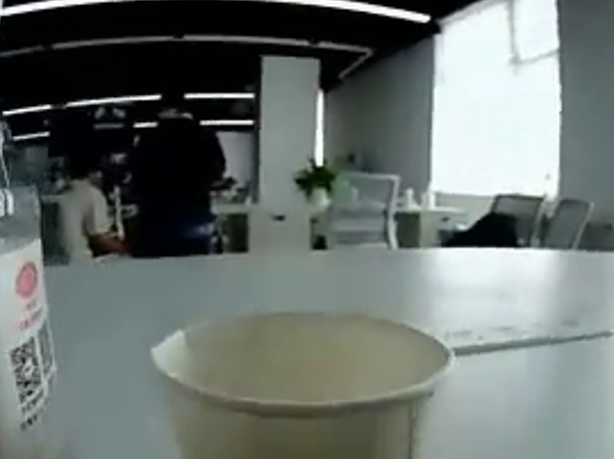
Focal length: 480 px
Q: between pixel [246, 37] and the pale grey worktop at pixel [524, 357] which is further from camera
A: pixel [246, 37]
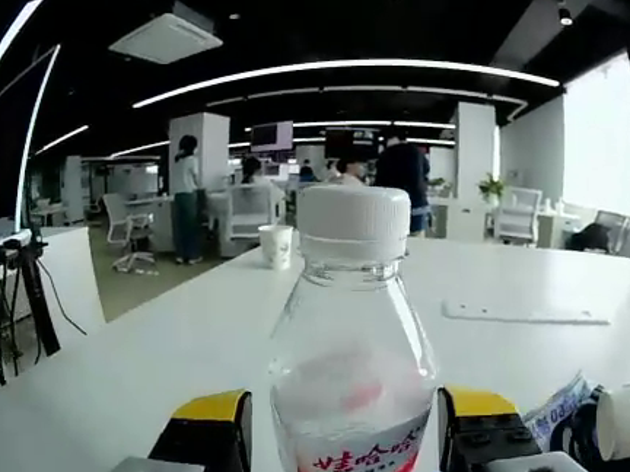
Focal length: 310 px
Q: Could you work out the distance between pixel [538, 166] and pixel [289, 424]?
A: approx. 533 centimetres
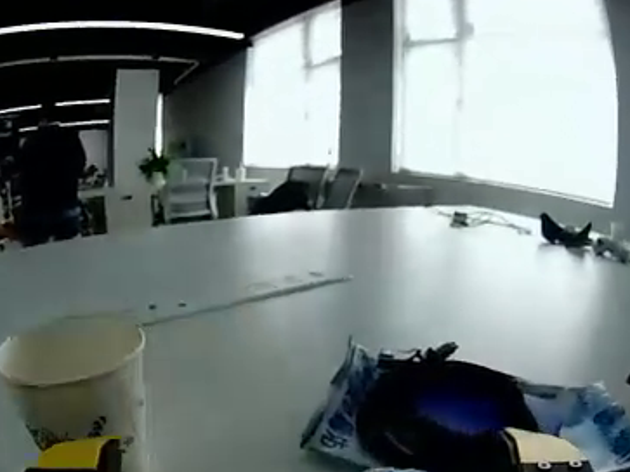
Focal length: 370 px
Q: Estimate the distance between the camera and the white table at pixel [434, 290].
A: approx. 47 centimetres
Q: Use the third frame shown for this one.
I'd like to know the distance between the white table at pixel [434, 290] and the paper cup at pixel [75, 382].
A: approx. 44 centimetres
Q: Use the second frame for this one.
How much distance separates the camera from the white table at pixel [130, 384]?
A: approx. 23 centimetres
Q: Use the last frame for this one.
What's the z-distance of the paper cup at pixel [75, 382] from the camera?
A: approx. 10 centimetres
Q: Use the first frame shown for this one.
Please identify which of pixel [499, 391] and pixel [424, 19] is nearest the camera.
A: pixel [499, 391]
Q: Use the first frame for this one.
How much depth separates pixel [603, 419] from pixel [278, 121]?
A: approx. 540 centimetres
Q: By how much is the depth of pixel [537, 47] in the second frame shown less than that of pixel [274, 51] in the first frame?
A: 311 centimetres
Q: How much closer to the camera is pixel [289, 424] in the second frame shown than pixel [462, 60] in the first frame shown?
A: 401 centimetres
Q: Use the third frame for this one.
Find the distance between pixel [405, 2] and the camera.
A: approx. 266 centimetres
